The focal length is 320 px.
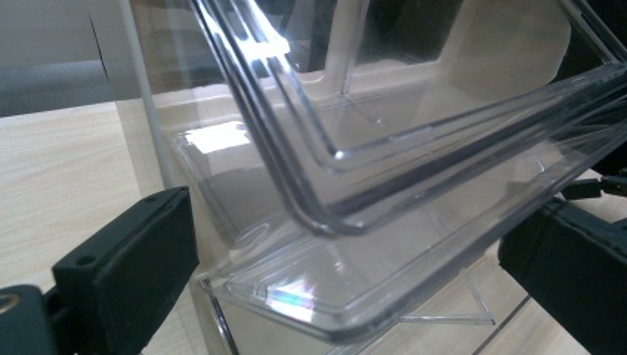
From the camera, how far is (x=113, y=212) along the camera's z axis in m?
0.27

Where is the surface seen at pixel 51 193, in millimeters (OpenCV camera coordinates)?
(-228, 14, 277)

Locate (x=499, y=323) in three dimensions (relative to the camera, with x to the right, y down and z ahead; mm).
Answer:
(150, 117, 254)

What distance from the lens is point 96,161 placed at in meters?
0.31

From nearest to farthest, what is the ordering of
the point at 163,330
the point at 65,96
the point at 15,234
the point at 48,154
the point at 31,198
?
1. the point at 163,330
2. the point at 15,234
3. the point at 31,198
4. the point at 48,154
5. the point at 65,96

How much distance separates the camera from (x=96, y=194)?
28.4cm

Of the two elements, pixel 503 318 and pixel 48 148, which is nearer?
pixel 503 318

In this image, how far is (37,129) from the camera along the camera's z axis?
1.095ft

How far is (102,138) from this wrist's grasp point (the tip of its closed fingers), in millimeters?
330

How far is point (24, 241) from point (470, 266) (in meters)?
0.37

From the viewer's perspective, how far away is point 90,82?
1304 mm

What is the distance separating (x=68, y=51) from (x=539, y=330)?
1660 mm

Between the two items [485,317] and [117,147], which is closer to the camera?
[485,317]

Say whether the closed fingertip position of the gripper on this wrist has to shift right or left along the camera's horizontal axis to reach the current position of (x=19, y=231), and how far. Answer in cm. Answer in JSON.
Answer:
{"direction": "left", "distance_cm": 23.7}

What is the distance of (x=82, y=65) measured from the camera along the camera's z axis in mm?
1369

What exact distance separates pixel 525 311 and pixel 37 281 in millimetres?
373

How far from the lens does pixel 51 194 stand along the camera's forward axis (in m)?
0.28

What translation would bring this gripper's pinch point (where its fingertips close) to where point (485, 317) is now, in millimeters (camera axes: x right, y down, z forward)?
(128, 105, 140)

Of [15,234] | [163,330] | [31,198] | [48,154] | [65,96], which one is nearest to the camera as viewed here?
[163,330]

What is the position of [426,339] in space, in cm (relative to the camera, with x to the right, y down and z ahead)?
(8.5, 12.0, 23.5)

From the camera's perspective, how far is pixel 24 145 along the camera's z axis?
0.31 m

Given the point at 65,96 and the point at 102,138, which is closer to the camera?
the point at 102,138

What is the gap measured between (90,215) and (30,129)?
151 mm

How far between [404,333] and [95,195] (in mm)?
282

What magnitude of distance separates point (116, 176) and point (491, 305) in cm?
35.5

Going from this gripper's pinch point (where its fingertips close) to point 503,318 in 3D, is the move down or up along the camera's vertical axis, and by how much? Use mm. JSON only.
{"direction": "down", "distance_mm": 108}

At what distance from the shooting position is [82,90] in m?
1.25
